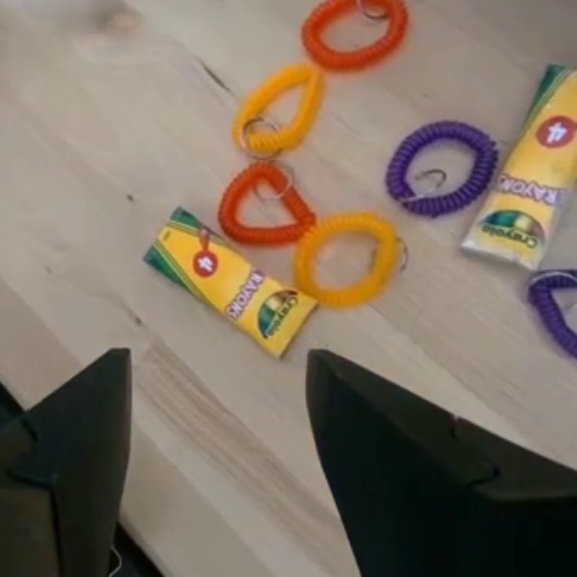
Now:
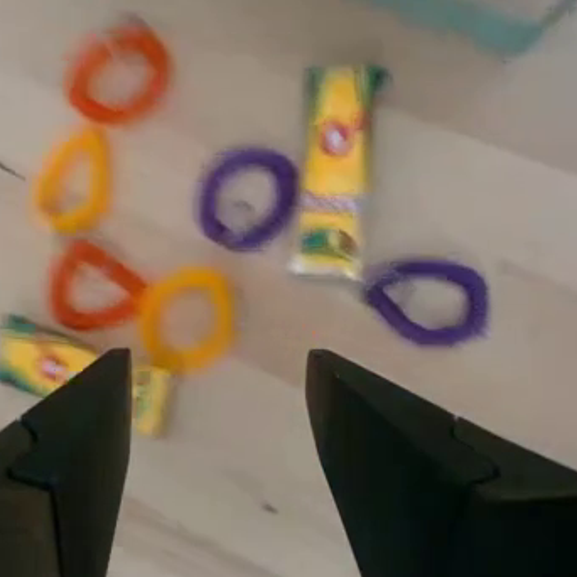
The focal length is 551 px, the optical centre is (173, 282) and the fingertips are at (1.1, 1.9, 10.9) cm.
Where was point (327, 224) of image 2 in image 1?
[520, 207]
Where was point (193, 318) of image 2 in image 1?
[347, 261]
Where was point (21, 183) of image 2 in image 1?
[229, 98]
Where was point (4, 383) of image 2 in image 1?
[151, 266]
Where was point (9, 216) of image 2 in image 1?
[208, 124]
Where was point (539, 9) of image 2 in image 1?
out of view
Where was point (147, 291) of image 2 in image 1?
[313, 225]
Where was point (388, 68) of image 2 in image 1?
out of view
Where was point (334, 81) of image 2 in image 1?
[573, 80]
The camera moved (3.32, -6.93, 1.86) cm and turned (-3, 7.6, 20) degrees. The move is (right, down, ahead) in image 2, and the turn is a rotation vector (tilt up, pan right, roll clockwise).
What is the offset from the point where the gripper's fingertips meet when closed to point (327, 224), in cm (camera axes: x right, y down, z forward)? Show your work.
Match in image 1: (520, 207)
Lens distortion: small
Without the rotation = (520, 207) rotated by (3, -7.6, -20) degrees = (383, 87)
Parallax in y = 87 - 224 = -137 px
Pixels from centre = 87 - 282 = -195 px
Depth = (focal length · move down - pixels from centre · move ahead) / parallax = (551 · (-6.93) - (-195) · 1.86) / (-137) = (-3818.43 - (-362.7)) / (-137) = -3455.73 / (-137) = 25.2 cm
Right of the camera = (x - centre x) · depth / focal length = (327 - 173) · 25.2 / 551 = 7.0 cm
Down from the camera = (y - centre y) · depth / focal length = (224 - 282) · 25.2 / 551 = -2.7 cm
Offset = (right, down, depth) - fingertips = (7.0, -2.7, 25.2) - (1.1, 1.9, 10.9) = (5.9, -4.6, 14.3) cm
Between the fingers? no
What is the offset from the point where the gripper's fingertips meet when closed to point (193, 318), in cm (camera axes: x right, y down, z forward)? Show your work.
Match in image 1: (347, 261)
Lens distortion: small
Without the rotation = (347, 261) rotated by (3, -7.6, -20) degrees = (250, 189)
Parallax in y = 189 - 318 = -129 px
Pixels from centre = 189 - 282 = -93 px
Depth = (focal length · move down - pixels from centre · move ahead) / parallax = (551 · (-6.93) - (-93) · 1.86) / (-129) = (-3818.43 - (-172.98)) / (-129) = -3645.45 / (-129) = 28.3 cm
Right of the camera = (x - centre x) · depth / focal length = (193 - 173) · 28.3 / 551 = 1.0 cm
Down from the camera = (y - centre y) · depth / focal length = (318 - 282) · 28.3 / 551 = 1.8 cm
Offset = (right, down, depth) - fingertips = (1.0, 1.8, 28.3) - (1.1, 1.9, 10.9) = (-0.1, -0.1, 17.4) cm
Between the fingers? no
